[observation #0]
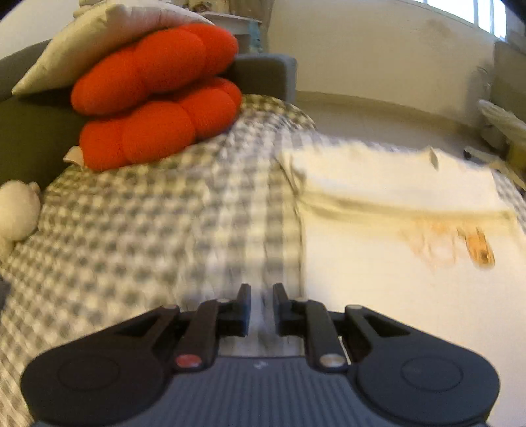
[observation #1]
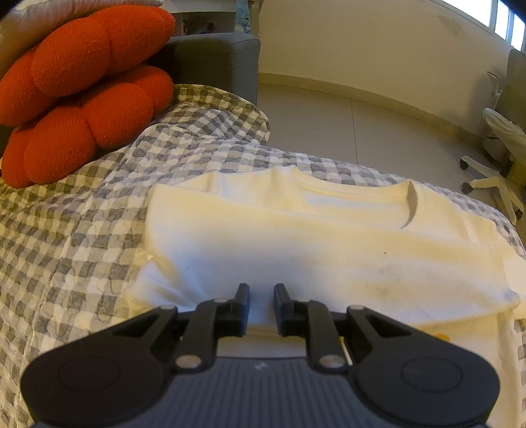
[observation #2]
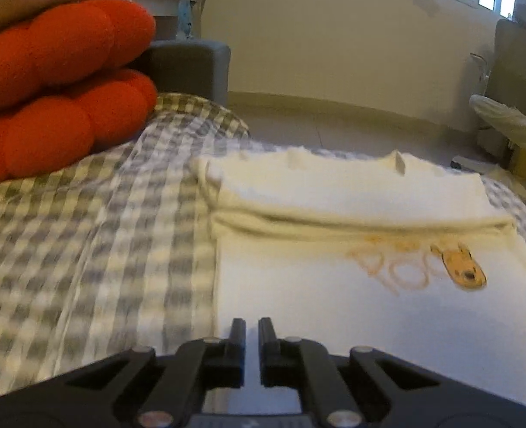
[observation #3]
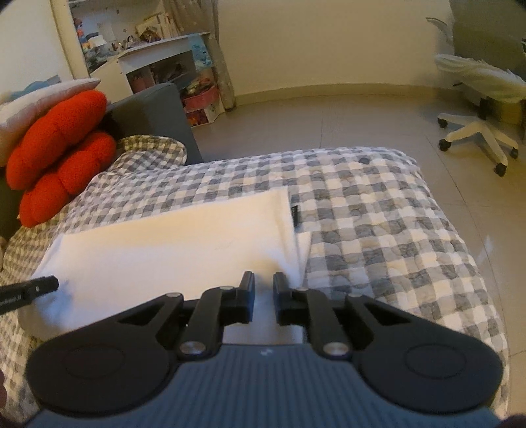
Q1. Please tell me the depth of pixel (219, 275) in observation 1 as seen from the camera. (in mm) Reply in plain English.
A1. The camera is 174 mm from pixel (219, 275) in observation 1.

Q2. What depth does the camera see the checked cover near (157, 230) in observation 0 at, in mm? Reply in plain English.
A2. 282 mm, roughly.

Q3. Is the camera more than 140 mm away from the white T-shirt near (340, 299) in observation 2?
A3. Yes

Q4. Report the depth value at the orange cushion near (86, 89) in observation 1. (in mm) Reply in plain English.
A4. Maybe 269 mm.

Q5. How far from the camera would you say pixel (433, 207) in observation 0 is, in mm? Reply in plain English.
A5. Pixel (433, 207) in observation 0 sits about 239 mm away.

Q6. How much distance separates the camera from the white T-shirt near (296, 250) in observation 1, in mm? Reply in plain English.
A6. It's roughly 195 mm from the lens.

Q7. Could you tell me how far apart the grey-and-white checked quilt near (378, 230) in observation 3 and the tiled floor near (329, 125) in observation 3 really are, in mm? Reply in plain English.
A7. Straight line: 1357 mm.

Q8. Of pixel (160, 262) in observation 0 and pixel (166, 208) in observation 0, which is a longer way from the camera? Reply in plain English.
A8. Farther: pixel (166, 208) in observation 0

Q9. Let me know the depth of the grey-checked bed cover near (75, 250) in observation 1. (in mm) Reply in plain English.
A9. Roughly 191 mm.

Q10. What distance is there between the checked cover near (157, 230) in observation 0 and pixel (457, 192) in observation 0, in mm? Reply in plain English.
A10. My estimate is 408 mm.

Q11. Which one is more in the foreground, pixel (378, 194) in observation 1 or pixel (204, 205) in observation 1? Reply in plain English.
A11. It looks like pixel (204, 205) in observation 1 is nearer.

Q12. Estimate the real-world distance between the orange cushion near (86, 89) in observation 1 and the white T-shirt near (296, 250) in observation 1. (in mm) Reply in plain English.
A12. Best guess: 399 mm.

